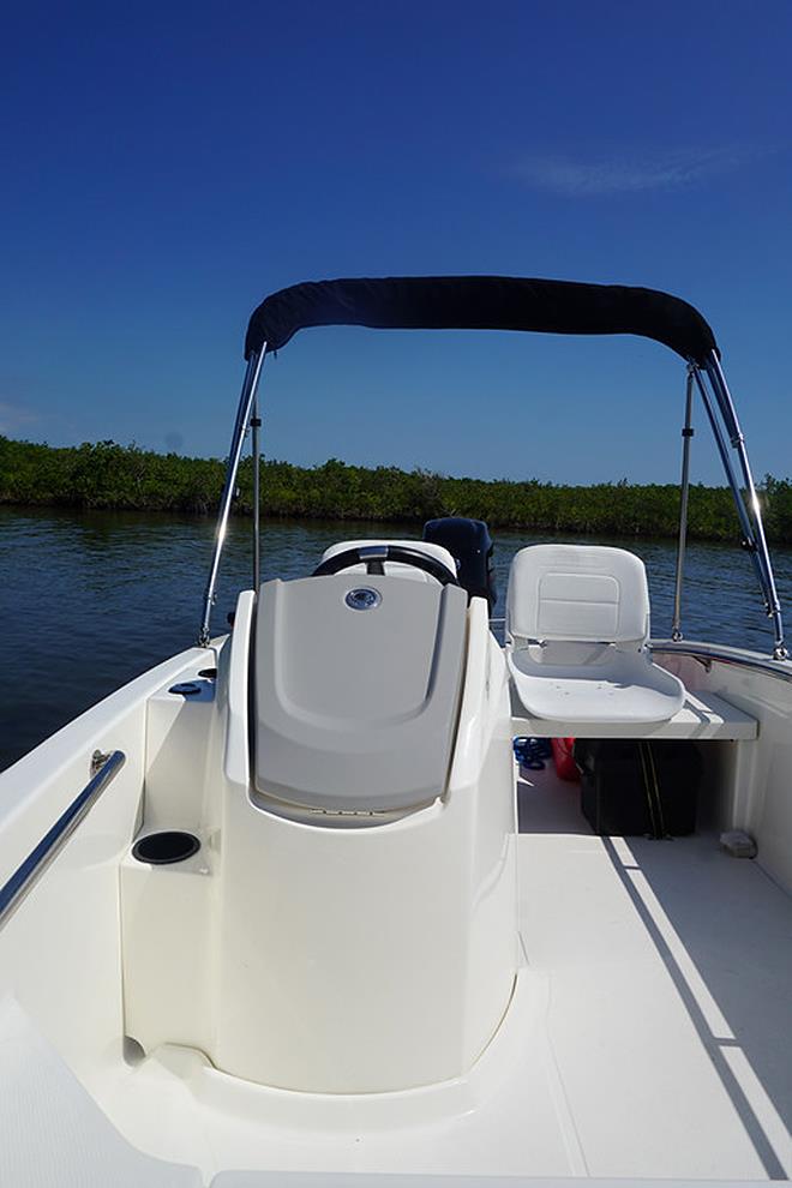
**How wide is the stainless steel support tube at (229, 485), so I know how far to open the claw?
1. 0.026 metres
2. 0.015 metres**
1

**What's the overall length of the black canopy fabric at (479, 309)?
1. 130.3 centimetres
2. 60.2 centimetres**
1

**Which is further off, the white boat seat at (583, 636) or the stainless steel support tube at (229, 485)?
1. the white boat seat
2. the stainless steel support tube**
1

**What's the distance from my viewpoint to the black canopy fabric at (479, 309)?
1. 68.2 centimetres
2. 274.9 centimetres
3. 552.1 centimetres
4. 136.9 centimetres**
2

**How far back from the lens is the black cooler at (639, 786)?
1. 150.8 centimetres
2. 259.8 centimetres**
2

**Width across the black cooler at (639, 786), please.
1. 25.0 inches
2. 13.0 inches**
2

